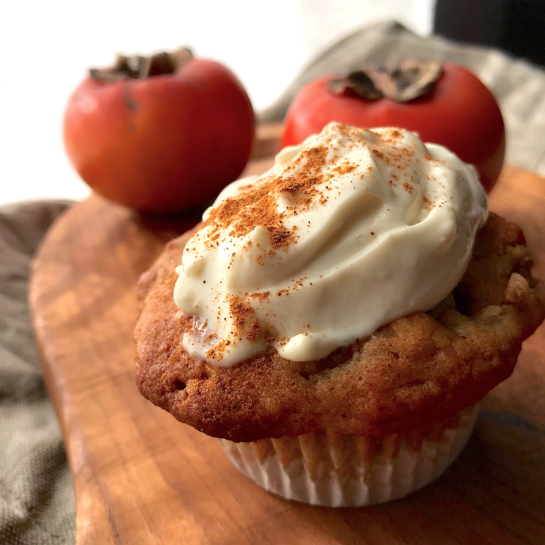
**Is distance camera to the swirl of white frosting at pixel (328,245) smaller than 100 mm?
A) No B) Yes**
A)

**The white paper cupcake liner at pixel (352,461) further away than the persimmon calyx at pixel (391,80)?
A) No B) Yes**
A)

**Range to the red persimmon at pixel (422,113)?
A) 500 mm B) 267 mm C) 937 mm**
B)

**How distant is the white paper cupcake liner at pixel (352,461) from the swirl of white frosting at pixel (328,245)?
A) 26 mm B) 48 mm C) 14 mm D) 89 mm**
B)

